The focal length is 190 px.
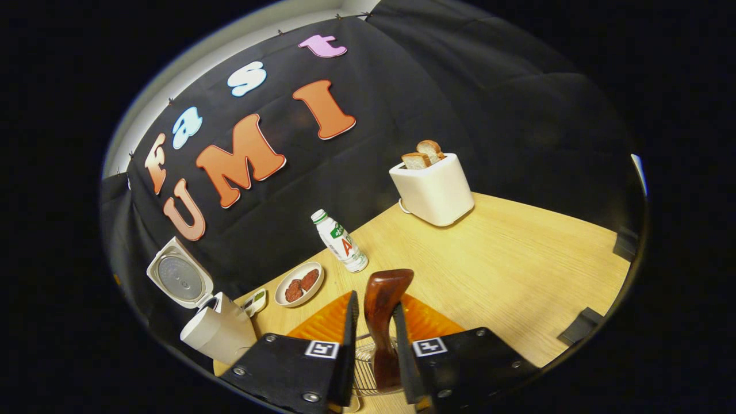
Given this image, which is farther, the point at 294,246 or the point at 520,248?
the point at 294,246

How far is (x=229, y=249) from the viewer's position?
2.170ft

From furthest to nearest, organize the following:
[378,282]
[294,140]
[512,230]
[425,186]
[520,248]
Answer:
[294,140] → [425,186] → [512,230] → [520,248] → [378,282]

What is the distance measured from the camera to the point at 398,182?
1.564 ft

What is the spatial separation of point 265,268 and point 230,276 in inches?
10.11

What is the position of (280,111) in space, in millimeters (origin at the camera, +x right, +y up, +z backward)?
(-345, 444, -564)

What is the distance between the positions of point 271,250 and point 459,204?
29.21 inches

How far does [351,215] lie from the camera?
29.38 inches

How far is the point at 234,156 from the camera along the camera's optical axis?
56.3 cm

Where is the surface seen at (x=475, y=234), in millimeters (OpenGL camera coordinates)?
(213, -53, -325)

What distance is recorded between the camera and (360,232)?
0.643 meters

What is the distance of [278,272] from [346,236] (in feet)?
1.831

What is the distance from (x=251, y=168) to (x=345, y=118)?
0.430 meters

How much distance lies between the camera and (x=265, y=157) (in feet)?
1.980

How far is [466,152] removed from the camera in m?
0.758

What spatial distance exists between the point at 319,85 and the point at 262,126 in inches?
11.63

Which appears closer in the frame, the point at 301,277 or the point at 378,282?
the point at 378,282

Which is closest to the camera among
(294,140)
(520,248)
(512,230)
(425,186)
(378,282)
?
(378,282)

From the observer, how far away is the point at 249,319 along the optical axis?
0.395m

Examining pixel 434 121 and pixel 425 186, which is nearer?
pixel 425 186

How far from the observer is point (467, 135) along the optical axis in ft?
2.390

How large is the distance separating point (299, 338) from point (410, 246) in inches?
14.92

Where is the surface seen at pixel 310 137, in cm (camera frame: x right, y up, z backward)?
(-22.0, 31.7, -62.5)
